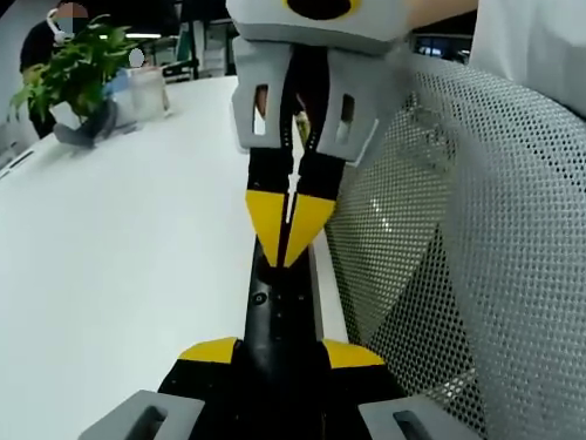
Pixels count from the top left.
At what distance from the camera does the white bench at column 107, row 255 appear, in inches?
6.7 in.
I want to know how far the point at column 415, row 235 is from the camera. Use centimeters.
15.6 cm.
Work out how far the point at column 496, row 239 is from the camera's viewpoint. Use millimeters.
105 mm.
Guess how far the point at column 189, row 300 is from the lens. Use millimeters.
147 mm.
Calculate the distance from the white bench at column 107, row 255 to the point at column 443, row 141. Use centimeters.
28.4 cm.
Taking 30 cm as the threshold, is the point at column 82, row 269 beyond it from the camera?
No.
